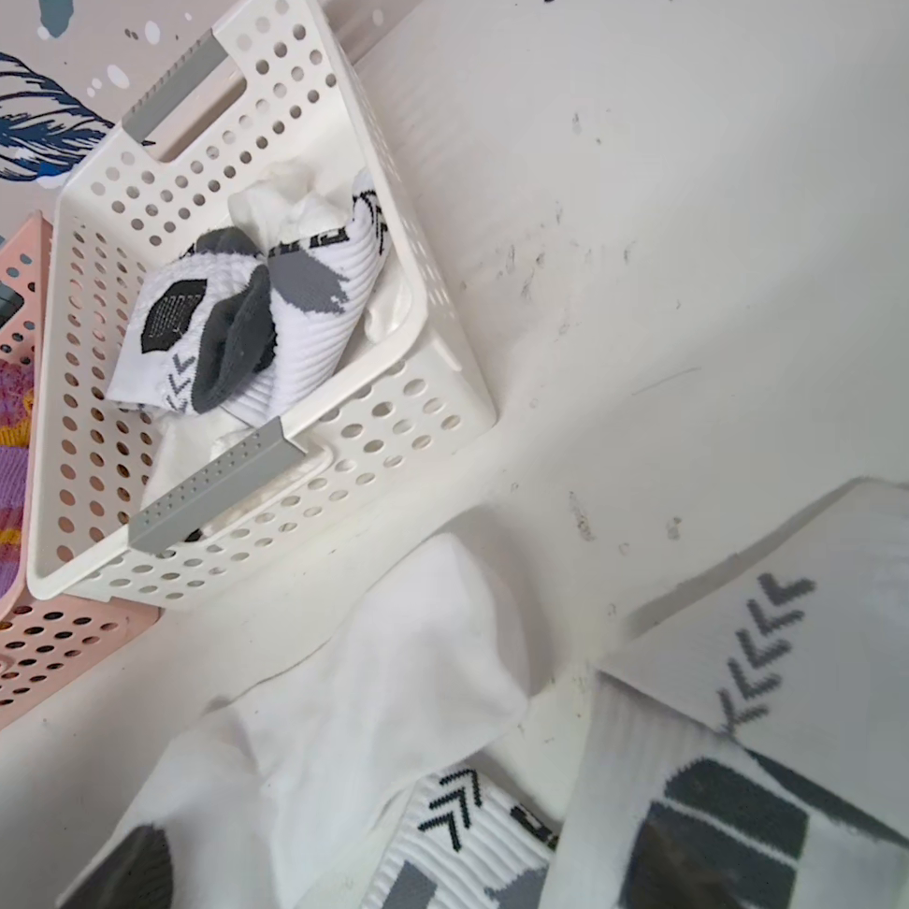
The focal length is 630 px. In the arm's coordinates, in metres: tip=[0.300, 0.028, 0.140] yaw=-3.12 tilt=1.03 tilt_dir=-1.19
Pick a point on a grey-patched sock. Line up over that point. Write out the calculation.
Grey-patched sock: pixel (600, 816)
Where the gripper would land: (589, 852)
Error right in the image ≈ 0.005 m
Error up in the image ≈ 0.009 m
Image right, in the arm's axes = (cos(yaw), sin(yaw)) = (cos(-3.12), sin(-3.12)) = (-1.000, -0.022)
Image up, in the arm's axes = (-sin(yaw), cos(yaw)) = (0.022, -1.000)
Move = error right × image right + error up × image up = 0.005 × (-1.000, -0.022) + 0.009 × (0.022, -1.000) = (-0.005, -0.009) m
New position = tip + move = (0.300, 0.028) + (-0.005, -0.009) = (0.295, 0.019) m
Distance to move = √((-0.005)² + (-0.009)²) = 0.010 m
Already lined up (within 0.02 m)? 0.010 < 0.02, so yes
